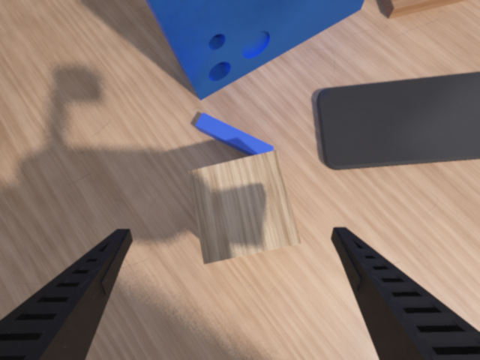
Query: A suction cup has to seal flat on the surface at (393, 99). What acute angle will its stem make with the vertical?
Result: 0 degrees
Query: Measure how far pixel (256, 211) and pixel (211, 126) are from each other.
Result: 9.6 centimetres
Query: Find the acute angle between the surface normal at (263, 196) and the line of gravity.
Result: 0 degrees
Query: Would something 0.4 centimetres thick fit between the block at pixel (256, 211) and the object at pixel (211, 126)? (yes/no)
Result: yes
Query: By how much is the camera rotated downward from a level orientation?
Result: 77 degrees
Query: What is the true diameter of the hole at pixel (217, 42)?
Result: 1.3 centimetres
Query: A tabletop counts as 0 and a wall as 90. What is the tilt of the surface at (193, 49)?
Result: 90 degrees
